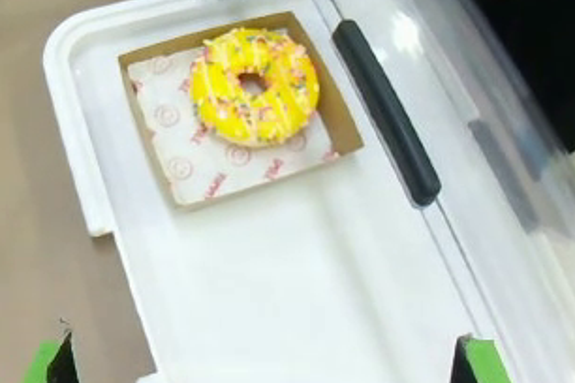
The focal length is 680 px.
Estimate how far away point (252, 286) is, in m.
0.452
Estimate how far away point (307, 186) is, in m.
0.489
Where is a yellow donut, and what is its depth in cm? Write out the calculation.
Position in the image: (252, 119)
Edges: (190, 87), (318, 87)
Span in the image = 318 - 190 = 128 px
Physical span ≈ 9.3 cm
Depth = focal length × physical span / span in the image = 680 × 9.3 / 128 = 49.4 cm
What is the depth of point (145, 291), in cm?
43.3
